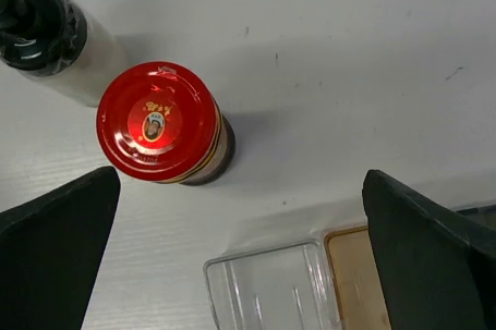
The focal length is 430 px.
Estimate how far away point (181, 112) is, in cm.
22.7
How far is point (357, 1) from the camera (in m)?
0.371
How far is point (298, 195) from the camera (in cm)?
34.9
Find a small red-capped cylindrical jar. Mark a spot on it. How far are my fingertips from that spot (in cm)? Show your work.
Where the fingertips would meet: at (238, 178), depth: about 14.9 cm
Small red-capped cylindrical jar: at (164, 132), depth: about 22.6 cm
Ahead = object depth - fingertip depth = 22.6 - 14.9 = 7.7 cm
Right of the fingertips: about -4.2 cm
Down from the fingertips: about -1.5 cm
Straight-line distance = sqrt(ahead^2 + right^2 + down^2) = sqrt(7.7^2 + (-4.2)^2 + (-1.5)^2) = 8.9 cm
